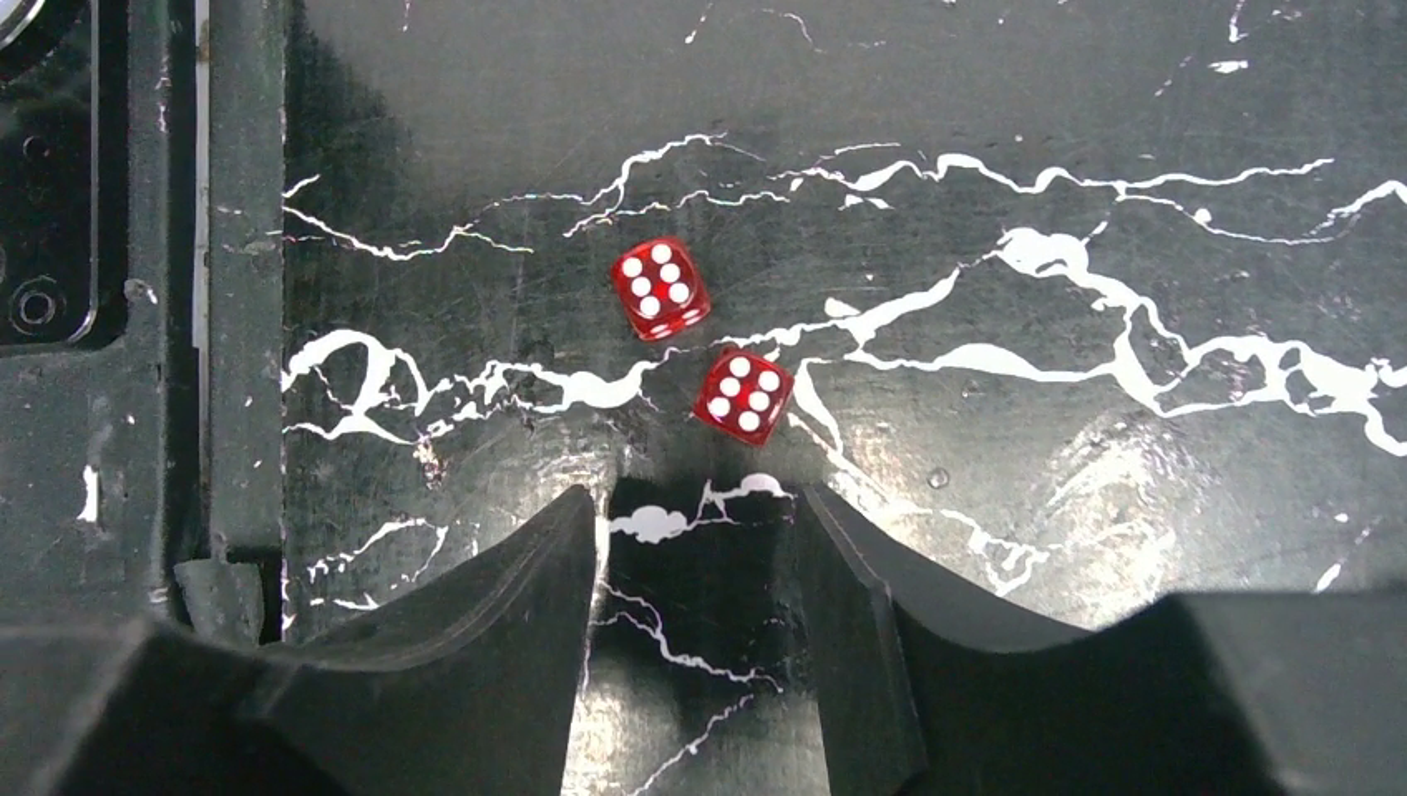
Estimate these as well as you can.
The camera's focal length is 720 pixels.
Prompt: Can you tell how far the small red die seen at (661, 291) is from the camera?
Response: approximately 15.4 cm

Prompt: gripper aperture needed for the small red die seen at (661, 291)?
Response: approximately 1.7 cm

